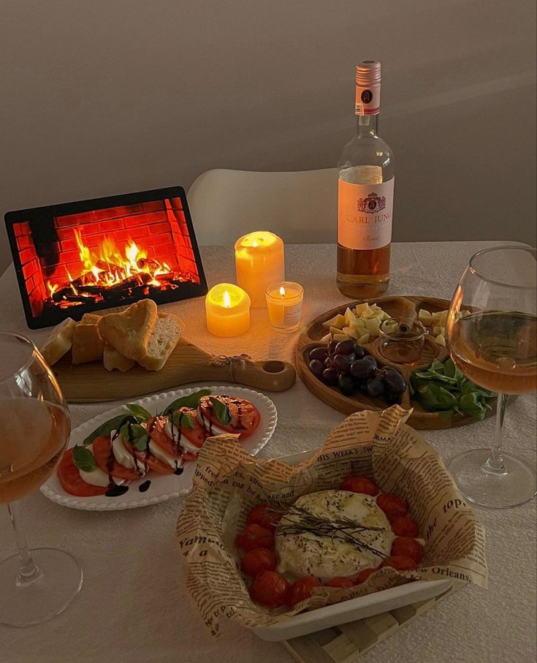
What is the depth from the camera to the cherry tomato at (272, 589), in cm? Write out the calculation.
Edge pixels: (249, 589), (289, 589)
True size across the line of sight ~ 3.9 cm
Apparent size = 289 - 249 = 40 px
Focal length ~ 750 px
Depth = focal length * true size / apparent size = 750 * 3.9 / 40 = 73.1 cm
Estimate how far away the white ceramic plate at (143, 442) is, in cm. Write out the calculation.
Edge pixels: (40, 488), (277, 417)
True size across the line of sight ~ 30.9 cm
Apparent size = sqrt((277 - 40)**2 + (488 - 417)**2) = 247 px
Depth = focal length * true size / apparent size = 750 * 30.9 / 247 = 93.8 cm
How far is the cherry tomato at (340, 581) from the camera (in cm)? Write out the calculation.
Edge pixels: (326, 582), (354, 583)
True size across the line of sight ~ 2.7 cm
Apparent size = sqrt((354 - 326)**2 + (583 - 582)**2) = 28 px
Depth = focal length * true size / apparent size = 750 * 2.7 / 28 = 72.3 cm
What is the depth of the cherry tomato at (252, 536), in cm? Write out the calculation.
Edge pixels: (235, 539), (274, 539)
True size across the line of sight ~ 4.0 cm
Apparent size = 274 - 235 = 39 px
Depth = focal length * true size / apparent size = 750 * 4.0 / 39 = 76.9 cm
